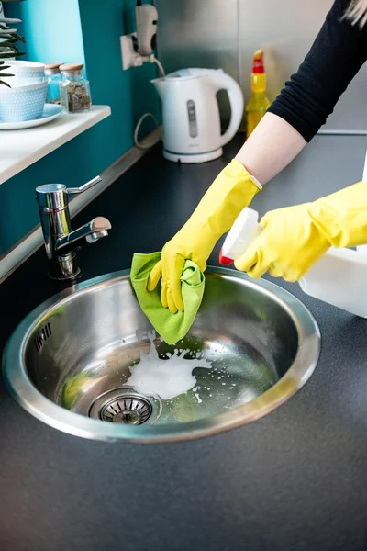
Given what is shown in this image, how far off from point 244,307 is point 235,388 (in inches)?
6.3

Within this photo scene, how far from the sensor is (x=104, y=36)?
1.55 m

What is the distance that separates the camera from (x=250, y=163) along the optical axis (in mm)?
1113

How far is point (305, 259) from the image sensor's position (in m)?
0.86

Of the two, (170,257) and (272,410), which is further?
(170,257)

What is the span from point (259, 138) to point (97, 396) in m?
0.59

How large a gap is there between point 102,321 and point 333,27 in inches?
28.1

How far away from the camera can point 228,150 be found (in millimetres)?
1883

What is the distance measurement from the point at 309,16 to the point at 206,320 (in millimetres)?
1199

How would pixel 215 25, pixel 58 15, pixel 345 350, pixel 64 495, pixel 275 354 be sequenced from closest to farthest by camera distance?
pixel 64 495
pixel 345 350
pixel 275 354
pixel 58 15
pixel 215 25

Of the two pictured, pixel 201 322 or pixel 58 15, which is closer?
pixel 201 322

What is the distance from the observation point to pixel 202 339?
116cm

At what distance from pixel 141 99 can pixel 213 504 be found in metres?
1.54

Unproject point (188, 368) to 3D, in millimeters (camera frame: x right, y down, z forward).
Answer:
(10, 179, 1098)

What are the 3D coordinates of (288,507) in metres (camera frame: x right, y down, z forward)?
(0.11, 0.25, 0.61)

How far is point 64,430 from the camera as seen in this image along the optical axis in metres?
0.73

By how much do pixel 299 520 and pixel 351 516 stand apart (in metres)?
0.05

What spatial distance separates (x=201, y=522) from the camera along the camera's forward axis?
60 cm

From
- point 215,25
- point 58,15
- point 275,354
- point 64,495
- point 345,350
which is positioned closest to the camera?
point 64,495

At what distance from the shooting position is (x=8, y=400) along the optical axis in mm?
793

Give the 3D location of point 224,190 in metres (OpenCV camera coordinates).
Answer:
(0.08, -0.16, 1.07)

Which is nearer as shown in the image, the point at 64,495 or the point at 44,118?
the point at 64,495

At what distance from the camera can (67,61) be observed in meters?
1.42
